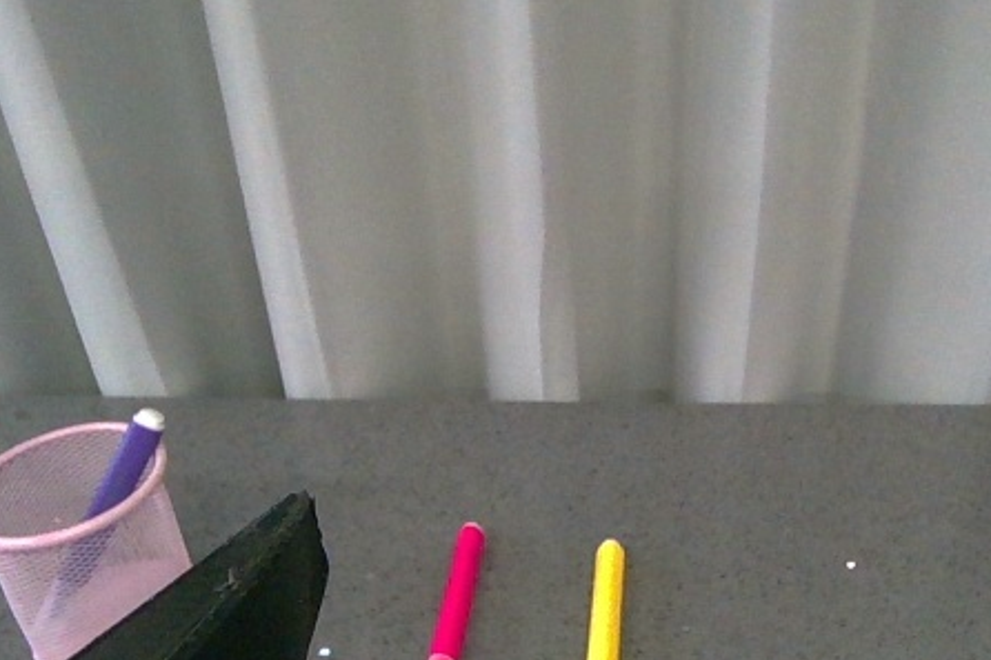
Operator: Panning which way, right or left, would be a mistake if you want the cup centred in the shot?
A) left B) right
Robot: B
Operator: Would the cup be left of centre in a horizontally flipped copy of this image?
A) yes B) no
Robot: B
